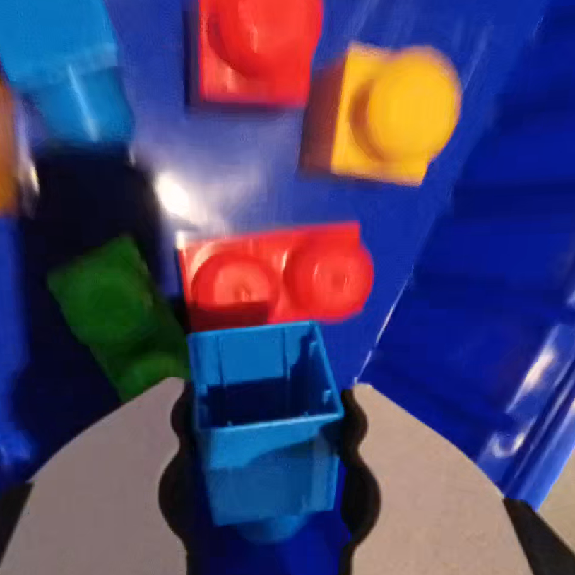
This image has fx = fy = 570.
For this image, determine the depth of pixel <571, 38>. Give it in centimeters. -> ~21.6 centimeters
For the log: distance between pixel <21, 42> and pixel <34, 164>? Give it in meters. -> ~0.044 meters
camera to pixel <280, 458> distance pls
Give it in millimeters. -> ~122 millimeters
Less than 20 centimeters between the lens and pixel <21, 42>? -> Yep
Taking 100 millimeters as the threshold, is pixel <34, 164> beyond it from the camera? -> Yep
